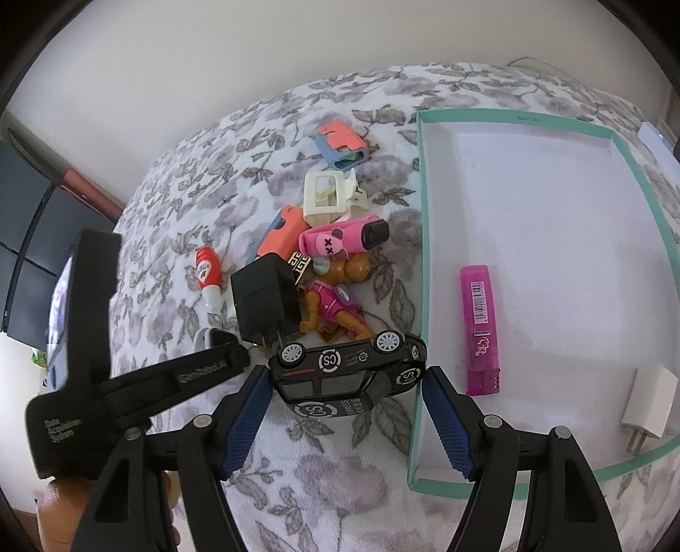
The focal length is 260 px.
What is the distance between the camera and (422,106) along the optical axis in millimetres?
232

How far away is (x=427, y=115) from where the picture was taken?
192 millimetres

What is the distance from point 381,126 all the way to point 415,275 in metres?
0.19

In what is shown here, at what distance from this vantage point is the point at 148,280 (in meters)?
0.31

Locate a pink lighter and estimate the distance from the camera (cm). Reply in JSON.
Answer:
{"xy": [480, 329], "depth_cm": 13.6}

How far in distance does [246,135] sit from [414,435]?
468mm

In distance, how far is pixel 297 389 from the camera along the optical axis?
0.10 meters

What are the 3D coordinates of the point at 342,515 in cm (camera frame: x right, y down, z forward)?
(-0.1, 14.7, 13.3)

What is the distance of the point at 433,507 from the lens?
4.64 inches

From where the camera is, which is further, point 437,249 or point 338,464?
point 437,249

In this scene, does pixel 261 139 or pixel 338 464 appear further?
pixel 261 139

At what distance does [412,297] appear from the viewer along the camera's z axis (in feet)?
0.56

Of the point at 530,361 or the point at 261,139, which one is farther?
the point at 261,139

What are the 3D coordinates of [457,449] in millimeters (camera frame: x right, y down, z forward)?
(37, 49, 70)

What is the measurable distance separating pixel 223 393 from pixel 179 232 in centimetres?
25.0

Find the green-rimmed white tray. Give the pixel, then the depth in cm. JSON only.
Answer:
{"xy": [545, 276], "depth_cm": 13.8}

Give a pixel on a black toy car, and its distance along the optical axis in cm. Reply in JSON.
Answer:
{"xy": [349, 370], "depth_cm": 10.2}

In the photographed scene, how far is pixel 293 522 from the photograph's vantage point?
14.0cm

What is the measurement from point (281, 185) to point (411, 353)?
0.24 m

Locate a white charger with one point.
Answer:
[648, 404]

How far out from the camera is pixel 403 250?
0.19m
